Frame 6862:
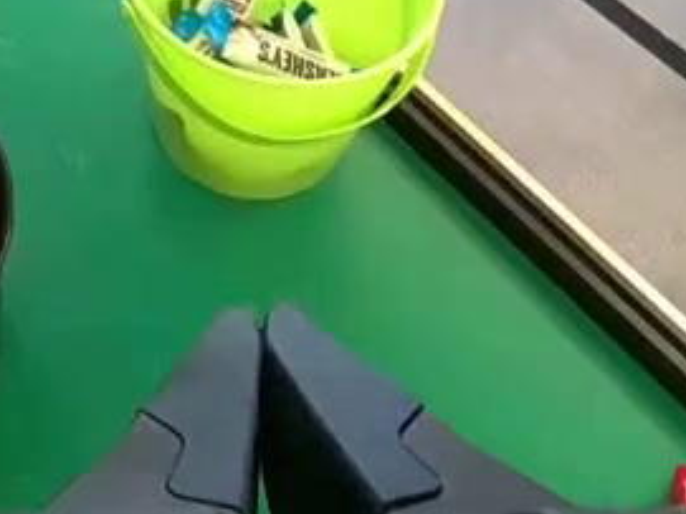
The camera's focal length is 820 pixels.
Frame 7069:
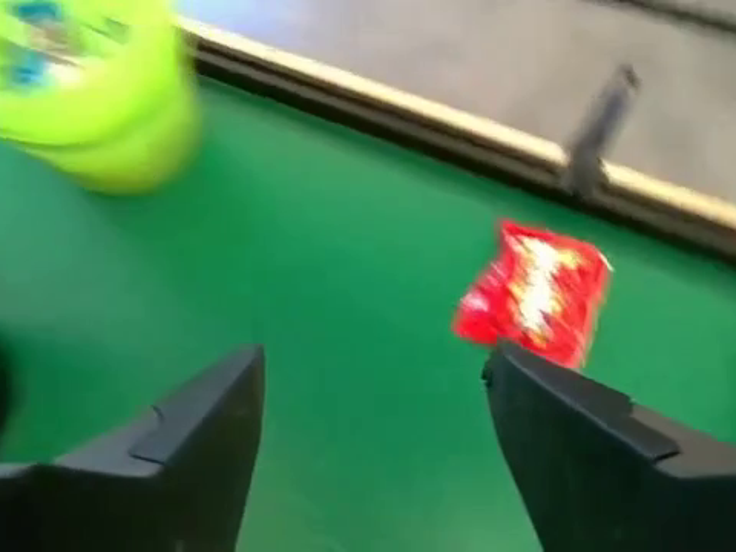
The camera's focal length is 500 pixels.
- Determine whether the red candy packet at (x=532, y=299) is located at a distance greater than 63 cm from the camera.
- no
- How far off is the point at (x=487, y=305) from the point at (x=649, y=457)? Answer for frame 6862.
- 9.9 cm
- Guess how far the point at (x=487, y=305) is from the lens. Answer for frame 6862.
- 44.4 cm
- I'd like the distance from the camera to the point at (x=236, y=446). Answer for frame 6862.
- 6.7 cm
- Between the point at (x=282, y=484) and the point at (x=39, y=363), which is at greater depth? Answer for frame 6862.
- the point at (x=39, y=363)
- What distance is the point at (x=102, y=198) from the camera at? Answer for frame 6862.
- 41.8 cm
